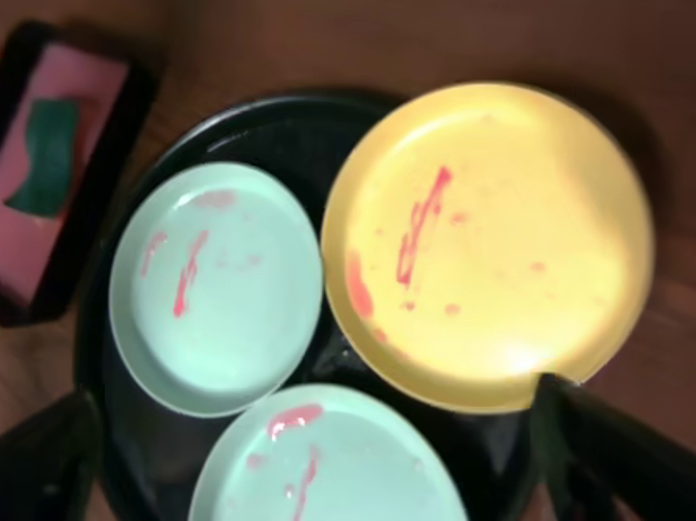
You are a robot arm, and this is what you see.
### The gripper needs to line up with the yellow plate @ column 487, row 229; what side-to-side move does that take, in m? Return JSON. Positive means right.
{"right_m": 0.107}

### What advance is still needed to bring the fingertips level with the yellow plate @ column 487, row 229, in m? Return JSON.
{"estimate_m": 0.198}

